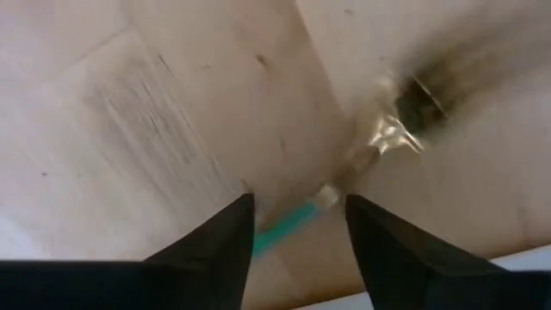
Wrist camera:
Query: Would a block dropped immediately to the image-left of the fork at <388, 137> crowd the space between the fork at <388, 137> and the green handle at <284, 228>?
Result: yes
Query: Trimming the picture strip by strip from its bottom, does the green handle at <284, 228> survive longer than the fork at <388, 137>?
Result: no
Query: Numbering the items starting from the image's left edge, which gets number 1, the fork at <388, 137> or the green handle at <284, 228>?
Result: the green handle
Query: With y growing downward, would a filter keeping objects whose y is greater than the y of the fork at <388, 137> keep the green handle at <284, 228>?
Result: yes
